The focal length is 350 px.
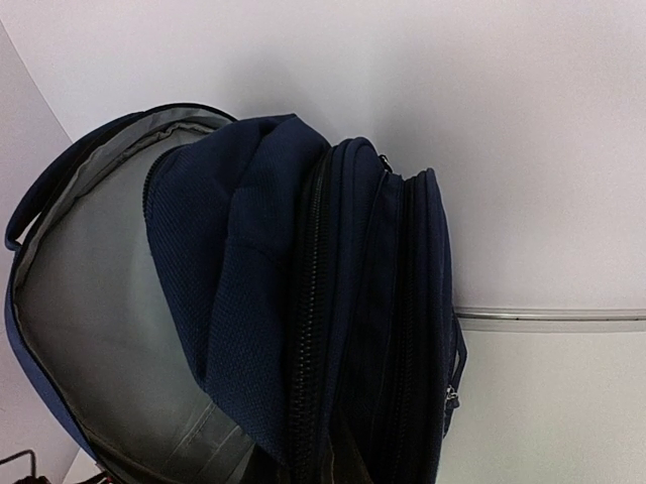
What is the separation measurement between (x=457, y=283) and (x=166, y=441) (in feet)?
1.34

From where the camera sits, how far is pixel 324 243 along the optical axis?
0.10 meters

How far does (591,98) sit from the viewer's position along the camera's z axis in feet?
0.74

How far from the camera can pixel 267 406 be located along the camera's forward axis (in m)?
0.07

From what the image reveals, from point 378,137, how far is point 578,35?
0.747 feet

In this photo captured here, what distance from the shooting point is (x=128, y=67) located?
0.39 meters

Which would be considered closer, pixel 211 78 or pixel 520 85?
pixel 520 85

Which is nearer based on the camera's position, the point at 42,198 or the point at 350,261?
the point at 350,261

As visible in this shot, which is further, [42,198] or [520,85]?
[520,85]

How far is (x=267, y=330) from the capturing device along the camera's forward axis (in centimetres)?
8.0

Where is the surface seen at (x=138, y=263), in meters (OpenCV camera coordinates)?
(-0.126, 0.015, 0.226)

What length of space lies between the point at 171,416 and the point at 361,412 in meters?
0.20

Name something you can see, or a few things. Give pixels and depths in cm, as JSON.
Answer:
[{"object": "navy fabric", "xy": [242, 262], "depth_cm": 8.7}]

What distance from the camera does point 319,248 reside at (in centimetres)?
9.9

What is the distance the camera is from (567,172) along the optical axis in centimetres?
28.8

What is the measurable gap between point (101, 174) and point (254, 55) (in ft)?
0.69

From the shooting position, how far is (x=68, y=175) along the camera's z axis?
0.606ft

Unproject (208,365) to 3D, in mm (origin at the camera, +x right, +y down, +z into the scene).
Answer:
(-25, 28, 74)
